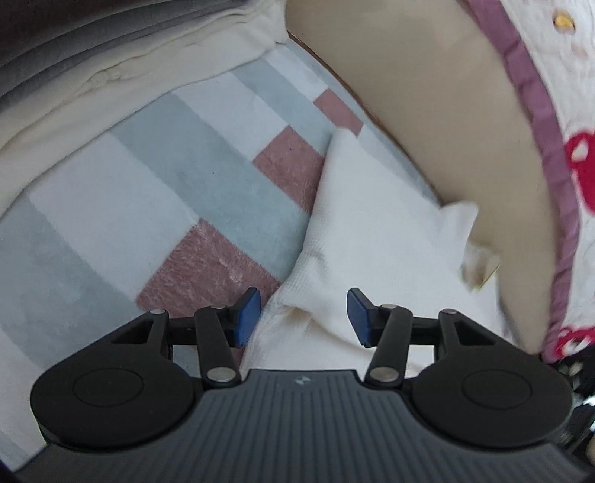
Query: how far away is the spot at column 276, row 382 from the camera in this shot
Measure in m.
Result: 0.061
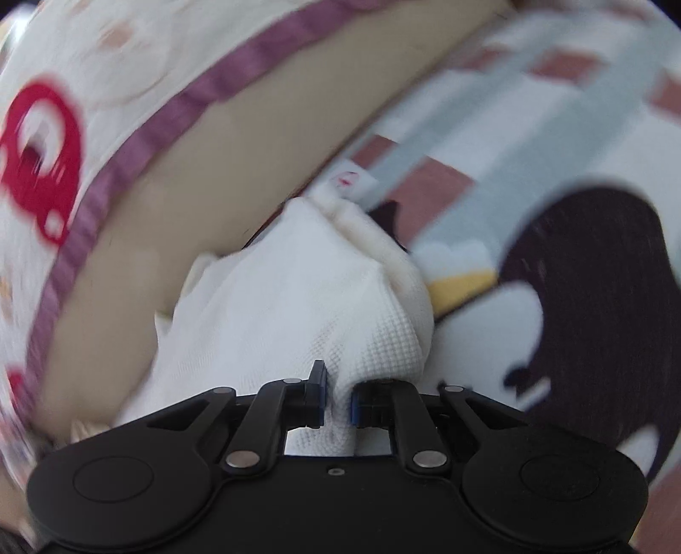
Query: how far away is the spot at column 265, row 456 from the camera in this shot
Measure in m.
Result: 0.057
